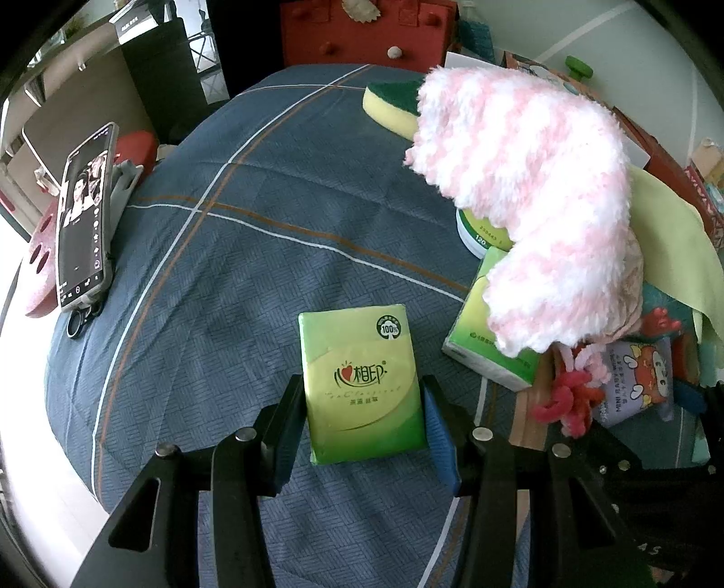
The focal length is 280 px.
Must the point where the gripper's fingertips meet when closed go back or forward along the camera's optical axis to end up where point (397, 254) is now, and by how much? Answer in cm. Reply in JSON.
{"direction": "forward", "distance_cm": 2.1}

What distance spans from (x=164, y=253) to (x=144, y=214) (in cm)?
6.1

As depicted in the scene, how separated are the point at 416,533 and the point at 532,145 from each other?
0.562 feet

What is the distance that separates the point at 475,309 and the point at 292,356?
0.287 feet

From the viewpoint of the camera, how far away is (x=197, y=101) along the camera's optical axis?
20.12 inches

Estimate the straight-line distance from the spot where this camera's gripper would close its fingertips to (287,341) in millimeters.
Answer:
41

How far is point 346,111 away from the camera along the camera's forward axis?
0.205 m

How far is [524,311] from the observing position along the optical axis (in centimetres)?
8.1

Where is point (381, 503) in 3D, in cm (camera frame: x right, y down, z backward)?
(0.9, 8.5, -10.3)

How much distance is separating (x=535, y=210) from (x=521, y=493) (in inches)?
5.13

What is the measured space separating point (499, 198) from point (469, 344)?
0.066 metres

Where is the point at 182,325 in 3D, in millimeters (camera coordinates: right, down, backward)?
(-97, 8, -129)

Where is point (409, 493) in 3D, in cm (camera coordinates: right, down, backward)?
(2.2, 8.2, -10.4)

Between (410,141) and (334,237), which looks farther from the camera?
(410,141)

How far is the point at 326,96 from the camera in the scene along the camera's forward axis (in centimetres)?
22.2

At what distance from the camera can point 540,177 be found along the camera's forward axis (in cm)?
8.3

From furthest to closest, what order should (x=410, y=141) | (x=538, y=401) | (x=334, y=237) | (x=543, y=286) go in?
(x=410, y=141), (x=334, y=237), (x=538, y=401), (x=543, y=286)

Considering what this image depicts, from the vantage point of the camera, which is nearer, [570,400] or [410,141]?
[570,400]

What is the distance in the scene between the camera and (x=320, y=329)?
0.113 metres

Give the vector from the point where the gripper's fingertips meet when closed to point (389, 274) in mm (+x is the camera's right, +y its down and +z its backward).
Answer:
(16, -54, -16)

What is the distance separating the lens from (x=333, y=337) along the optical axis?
0.112 meters

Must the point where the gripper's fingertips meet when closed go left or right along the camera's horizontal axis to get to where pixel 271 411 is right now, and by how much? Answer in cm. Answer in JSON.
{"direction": "left", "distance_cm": 3.2}

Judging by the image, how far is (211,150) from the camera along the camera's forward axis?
185 millimetres

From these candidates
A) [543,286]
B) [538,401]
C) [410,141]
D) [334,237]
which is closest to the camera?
[543,286]

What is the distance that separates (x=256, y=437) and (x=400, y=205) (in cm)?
15.0

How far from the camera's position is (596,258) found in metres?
0.060
